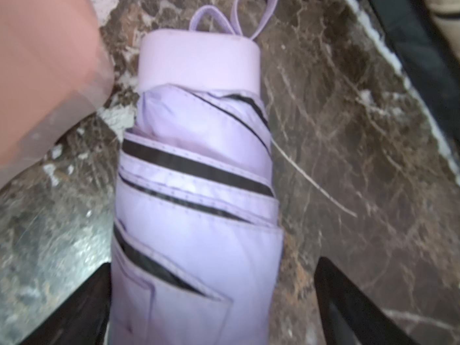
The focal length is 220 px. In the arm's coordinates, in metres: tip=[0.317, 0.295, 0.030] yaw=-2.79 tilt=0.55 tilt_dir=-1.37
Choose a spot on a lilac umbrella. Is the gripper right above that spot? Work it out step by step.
Lilac umbrella: pixel (210, 139)
Going straight down, the gripper lands at: (211, 259)
Offset right in the picture: about -0.005 m
Offset up in the picture: about 0.053 m
Picture right, in the arm's axes = (cos(yaw), sin(yaw)) = (cos(-2.79), sin(-2.79)) = (-0.939, -0.344)
Picture up, in the arm's axes = (-sin(yaw), cos(yaw)) = (0.344, -0.939)
Move = offset right * picture right + offset up * picture up = -0.005 * (-0.939, -0.344) + 0.053 * (0.344, -0.939) = (0.023, -0.048) m
Goal = tip + move = (0.317, 0.295) + (0.023, -0.048) = (0.340, 0.247) m
Distance to move = sqrt(0.023^2 + (-0.048)^2) = 0.053 m
Lined up (within 0.02 m)? 0.053 >= 0.02, so no
